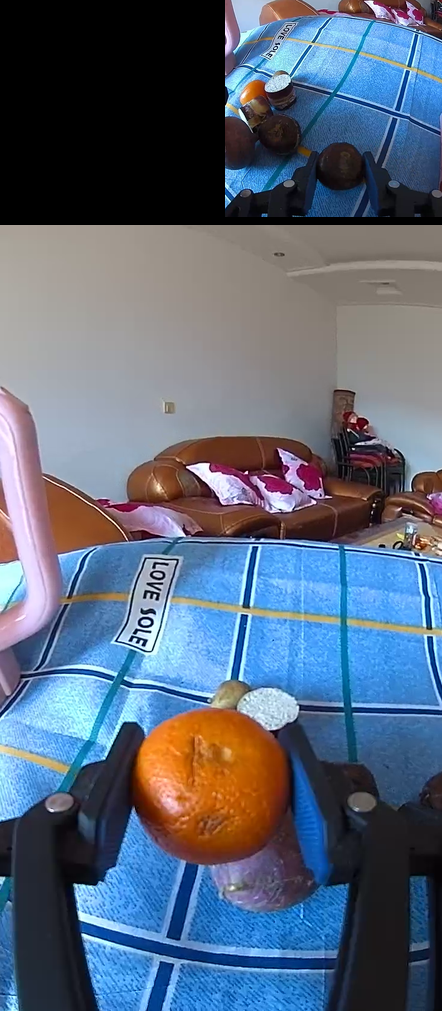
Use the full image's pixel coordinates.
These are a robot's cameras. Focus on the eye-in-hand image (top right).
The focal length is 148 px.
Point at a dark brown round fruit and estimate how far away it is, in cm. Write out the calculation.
Location: (341, 169)
Opposite edges: (316, 166), (363, 166)
Apparent size = 363 - 316 = 47 px
Real size ≈ 3.4 cm
Distance = focal length × real size / apparent size = 148 × 3.4 / 47 = 10.7 cm
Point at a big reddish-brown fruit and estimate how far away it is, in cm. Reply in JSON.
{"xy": [231, 143], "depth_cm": 9.1}
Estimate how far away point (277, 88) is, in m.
0.147
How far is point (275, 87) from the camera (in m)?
0.149
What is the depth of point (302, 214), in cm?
6.3
